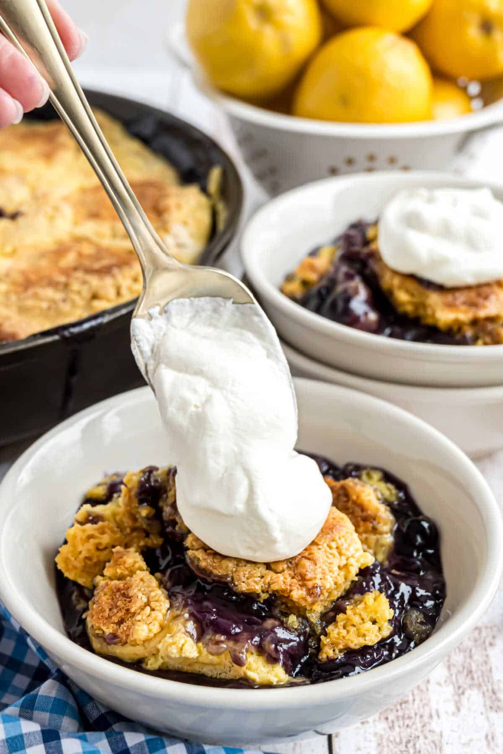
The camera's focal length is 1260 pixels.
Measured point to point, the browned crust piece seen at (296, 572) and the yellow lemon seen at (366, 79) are 278 mm apart.
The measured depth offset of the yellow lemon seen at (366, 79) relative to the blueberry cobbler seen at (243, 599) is 200 mm.
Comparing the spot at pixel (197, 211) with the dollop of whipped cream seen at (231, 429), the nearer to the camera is the dollop of whipped cream seen at (231, 429).
